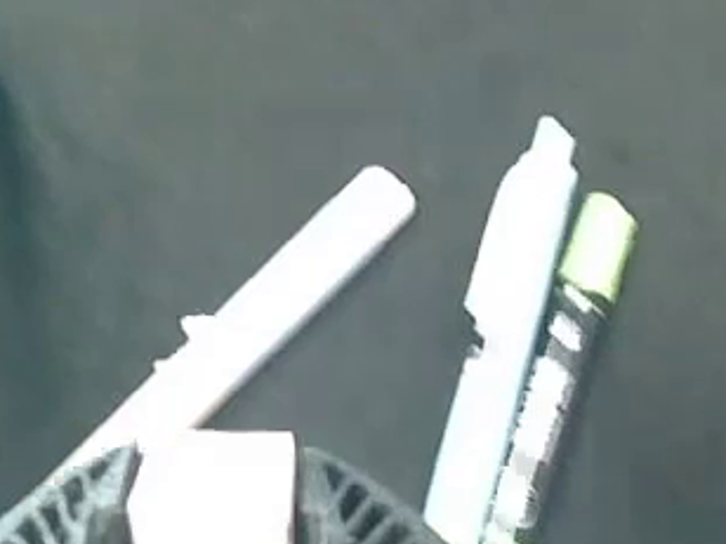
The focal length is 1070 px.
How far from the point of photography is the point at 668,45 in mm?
316

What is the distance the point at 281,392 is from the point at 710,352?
113 millimetres

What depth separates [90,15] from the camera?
1.017 ft

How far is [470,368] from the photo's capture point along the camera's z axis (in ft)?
0.918

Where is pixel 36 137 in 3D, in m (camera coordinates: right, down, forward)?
(-0.092, -0.038, 0.296)

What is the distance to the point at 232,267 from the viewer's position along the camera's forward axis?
0.288 metres

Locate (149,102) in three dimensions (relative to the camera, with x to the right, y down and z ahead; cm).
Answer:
(-6.0, -4.8, 30.2)

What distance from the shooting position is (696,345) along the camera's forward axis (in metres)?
0.288

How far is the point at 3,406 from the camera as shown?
10.69 inches

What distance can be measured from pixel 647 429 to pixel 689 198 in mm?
66

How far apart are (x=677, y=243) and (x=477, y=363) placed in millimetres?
65

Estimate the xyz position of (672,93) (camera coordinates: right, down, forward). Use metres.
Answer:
(0.086, -0.050, 0.312)

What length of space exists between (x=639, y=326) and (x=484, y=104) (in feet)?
0.246

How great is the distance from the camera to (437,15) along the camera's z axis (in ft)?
1.037

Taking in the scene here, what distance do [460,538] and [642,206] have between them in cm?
10.5

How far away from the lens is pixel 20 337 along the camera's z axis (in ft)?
0.912

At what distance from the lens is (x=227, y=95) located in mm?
304

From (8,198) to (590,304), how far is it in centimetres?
16.1
